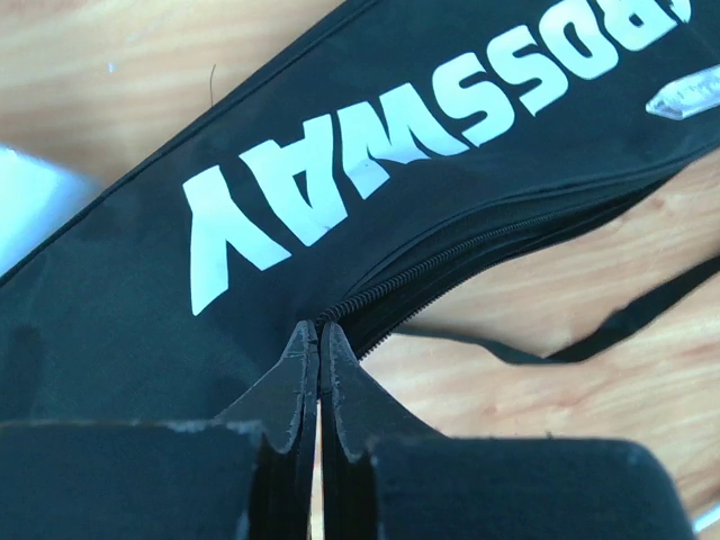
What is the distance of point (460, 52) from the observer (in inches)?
10.51

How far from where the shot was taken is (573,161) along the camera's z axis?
26.4 centimetres

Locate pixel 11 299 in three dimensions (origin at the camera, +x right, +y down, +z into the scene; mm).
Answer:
(-142, 12, 187)

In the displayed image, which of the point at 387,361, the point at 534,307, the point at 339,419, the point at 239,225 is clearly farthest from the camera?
the point at 534,307

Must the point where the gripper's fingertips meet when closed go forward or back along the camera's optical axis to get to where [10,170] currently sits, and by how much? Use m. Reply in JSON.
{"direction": "forward", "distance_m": 0.031}

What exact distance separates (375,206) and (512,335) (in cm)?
15.0

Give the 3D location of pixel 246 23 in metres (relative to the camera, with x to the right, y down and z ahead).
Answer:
(-0.062, -0.135, 0.261)

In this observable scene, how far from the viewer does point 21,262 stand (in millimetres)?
186

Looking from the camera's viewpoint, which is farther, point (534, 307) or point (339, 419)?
point (534, 307)

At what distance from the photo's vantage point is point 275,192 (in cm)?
22.0

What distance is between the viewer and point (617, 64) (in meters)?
0.288

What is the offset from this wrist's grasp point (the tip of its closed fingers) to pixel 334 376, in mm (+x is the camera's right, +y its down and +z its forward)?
(7, 3, -49)

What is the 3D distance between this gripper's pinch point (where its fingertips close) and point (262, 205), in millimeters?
89

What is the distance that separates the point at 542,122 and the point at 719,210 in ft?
0.618

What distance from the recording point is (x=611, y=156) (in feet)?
0.891

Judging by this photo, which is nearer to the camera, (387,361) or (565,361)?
(387,361)

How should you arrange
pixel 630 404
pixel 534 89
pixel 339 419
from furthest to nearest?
pixel 630 404, pixel 534 89, pixel 339 419

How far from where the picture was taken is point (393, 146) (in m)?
0.242

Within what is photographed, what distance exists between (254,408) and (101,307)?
142 mm

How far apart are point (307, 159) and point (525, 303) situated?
0.178 metres

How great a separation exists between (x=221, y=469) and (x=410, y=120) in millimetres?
238

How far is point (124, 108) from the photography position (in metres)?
0.246

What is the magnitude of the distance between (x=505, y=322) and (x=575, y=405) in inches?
3.19

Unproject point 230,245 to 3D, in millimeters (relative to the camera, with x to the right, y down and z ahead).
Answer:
(-57, -11, 209)

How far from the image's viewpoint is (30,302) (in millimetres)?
188

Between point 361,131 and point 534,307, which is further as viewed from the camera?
point 534,307

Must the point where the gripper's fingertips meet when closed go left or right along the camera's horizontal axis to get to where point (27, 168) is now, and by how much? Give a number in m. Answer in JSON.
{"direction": "left", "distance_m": 0.119}
